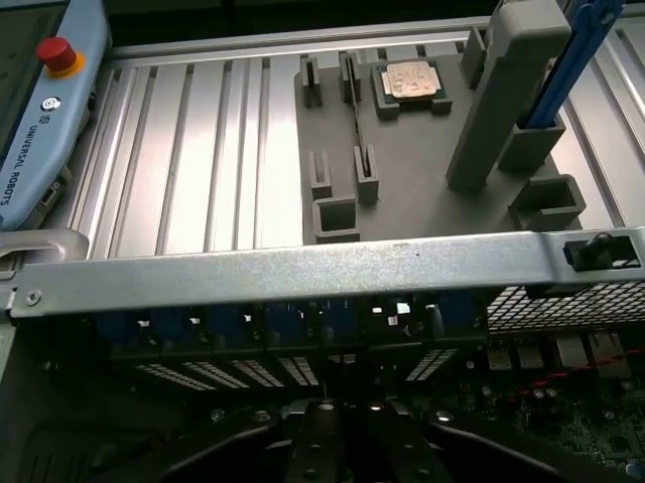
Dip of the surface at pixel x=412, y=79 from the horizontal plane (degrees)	5
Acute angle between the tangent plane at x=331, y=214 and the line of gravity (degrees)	13
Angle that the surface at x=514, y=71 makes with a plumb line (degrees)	13
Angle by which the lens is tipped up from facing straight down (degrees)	29
